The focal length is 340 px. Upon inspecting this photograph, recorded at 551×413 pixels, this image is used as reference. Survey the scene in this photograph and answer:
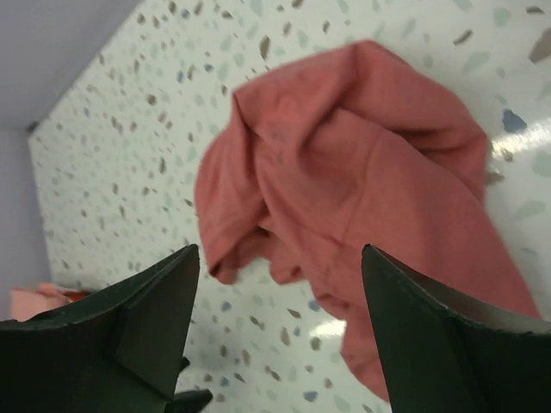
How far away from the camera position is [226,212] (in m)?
0.320

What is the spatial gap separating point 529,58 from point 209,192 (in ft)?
0.955

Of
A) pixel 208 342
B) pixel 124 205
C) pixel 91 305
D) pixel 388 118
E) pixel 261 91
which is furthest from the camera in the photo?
pixel 124 205

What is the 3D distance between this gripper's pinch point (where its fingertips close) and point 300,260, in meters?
0.145

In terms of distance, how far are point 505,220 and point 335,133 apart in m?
0.144

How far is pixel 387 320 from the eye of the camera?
0.112 metres

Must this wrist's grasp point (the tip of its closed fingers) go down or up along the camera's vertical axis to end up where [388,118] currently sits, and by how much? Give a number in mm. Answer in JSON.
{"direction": "up", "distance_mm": 87}

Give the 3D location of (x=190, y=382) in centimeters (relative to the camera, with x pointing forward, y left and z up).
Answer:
(48.4, 13.2, -24.6)

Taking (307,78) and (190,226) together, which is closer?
(307,78)

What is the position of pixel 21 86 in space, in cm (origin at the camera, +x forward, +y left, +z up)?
(66.5, 52.0, 25.0)

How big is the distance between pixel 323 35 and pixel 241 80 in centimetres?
11.2

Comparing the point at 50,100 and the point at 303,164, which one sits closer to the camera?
the point at 303,164

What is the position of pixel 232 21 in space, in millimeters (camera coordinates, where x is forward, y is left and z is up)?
(402, 59, 229)

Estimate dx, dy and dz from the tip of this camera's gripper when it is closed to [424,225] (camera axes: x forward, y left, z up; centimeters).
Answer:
(8.9, -10.2, 0.8)

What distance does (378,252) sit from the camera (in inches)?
5.07

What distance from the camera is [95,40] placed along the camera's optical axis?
58.5 centimetres

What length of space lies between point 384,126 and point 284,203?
100 millimetres

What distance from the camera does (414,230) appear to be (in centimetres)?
24.1

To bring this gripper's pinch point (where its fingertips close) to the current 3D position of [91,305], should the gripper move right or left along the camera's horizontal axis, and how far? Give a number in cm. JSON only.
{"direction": "left", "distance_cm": 4.4}

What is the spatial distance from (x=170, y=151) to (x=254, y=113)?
0.240 metres

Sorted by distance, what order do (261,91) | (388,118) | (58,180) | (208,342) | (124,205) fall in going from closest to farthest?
(388,118) < (261,91) < (208,342) < (124,205) < (58,180)

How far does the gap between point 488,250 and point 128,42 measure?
57.3 cm

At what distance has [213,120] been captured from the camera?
42.9 centimetres

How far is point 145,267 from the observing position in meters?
0.535

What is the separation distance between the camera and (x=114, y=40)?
557 mm

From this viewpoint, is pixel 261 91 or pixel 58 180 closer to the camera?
pixel 261 91

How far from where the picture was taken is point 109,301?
0.084 meters
